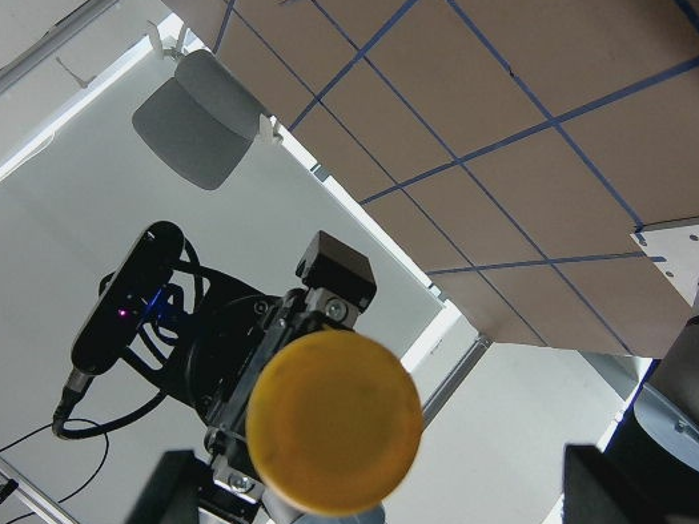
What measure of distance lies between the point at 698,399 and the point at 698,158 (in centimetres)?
26.4

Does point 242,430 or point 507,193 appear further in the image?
point 507,193

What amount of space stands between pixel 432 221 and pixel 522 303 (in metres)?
0.253

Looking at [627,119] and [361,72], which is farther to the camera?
[361,72]

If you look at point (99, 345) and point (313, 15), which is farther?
point (313, 15)

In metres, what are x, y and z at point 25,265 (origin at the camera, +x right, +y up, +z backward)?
(-1.202, -0.013, -2.260)

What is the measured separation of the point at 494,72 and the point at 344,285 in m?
0.585

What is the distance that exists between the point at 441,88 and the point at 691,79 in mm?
362

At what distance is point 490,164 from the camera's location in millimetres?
980

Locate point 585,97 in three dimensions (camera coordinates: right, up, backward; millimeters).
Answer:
(282, 197, -743)

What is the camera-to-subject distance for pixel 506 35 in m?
0.746

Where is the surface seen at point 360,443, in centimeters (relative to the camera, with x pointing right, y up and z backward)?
(0.3, -5.9, -20.4)

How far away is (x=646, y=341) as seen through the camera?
107.7 cm

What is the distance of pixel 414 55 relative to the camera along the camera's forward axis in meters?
0.894

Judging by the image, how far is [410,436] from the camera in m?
0.206

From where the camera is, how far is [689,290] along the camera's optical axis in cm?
86.7

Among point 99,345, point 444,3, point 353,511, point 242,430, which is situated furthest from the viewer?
point 444,3

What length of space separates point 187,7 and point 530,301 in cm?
92.3

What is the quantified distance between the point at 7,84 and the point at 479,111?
36.71 inches

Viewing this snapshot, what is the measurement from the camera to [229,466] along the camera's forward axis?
0.294 m

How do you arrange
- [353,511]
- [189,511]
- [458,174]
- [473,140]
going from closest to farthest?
[189,511] → [353,511] → [473,140] → [458,174]

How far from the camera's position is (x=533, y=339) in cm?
139.7

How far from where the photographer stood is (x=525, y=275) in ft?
3.895
